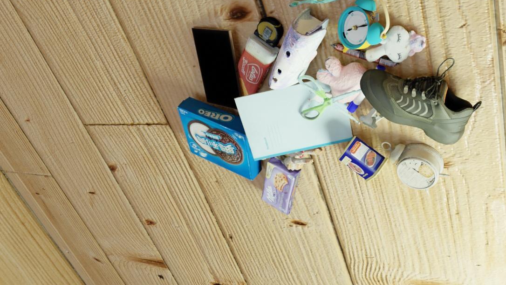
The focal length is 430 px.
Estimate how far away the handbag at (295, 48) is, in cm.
91.6
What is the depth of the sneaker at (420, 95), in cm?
84.1
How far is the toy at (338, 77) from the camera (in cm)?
94.0
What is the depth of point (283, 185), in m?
1.206
